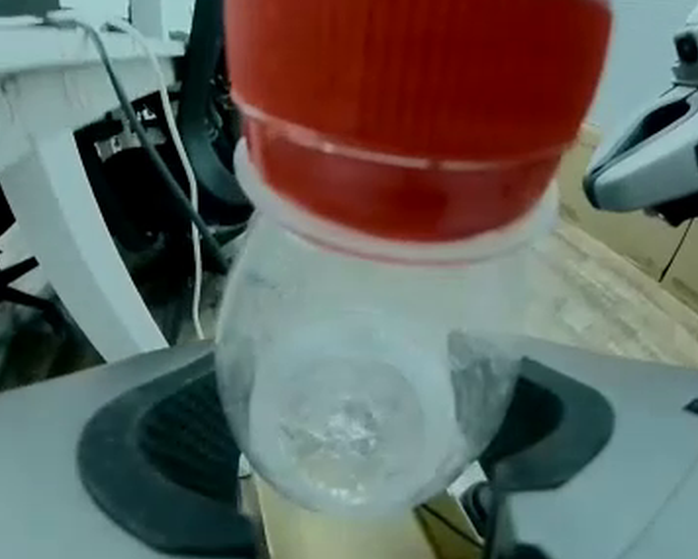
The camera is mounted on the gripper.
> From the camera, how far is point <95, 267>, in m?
roughly 0.212 metres
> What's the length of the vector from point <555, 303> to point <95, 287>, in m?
roughly 1.173 metres
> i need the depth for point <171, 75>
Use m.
roughly 0.386 metres
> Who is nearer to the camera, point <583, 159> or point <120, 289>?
point <120, 289>
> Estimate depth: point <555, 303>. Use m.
roughly 0.930 metres
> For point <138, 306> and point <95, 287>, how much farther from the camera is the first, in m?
roughly 0.063 metres
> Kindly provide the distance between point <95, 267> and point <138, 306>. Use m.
roughly 0.078 metres
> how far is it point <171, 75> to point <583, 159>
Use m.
roughly 1.675 metres
